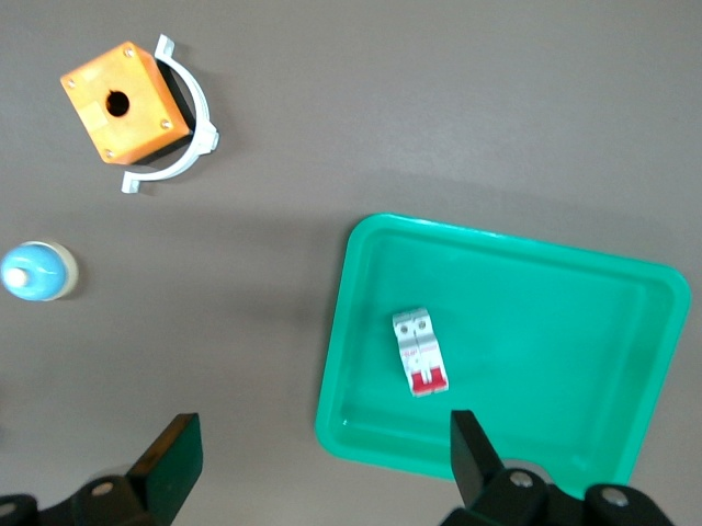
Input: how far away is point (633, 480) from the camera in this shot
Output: 466 mm.
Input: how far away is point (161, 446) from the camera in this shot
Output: 123 mm.
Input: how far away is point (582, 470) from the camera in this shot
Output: 461 mm.
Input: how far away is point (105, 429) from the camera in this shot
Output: 485 mm.
